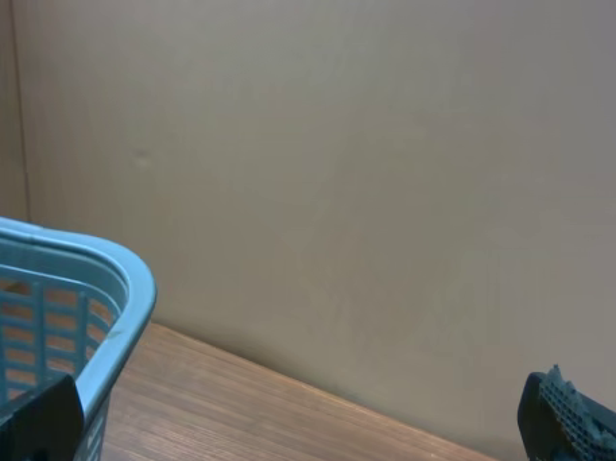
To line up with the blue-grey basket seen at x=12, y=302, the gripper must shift left.
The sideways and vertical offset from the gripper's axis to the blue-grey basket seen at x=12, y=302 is 23 centimetres to the left and 12 centimetres down.
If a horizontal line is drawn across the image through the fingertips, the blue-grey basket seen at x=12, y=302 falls above it.
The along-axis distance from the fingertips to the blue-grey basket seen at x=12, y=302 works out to 21 centimetres.
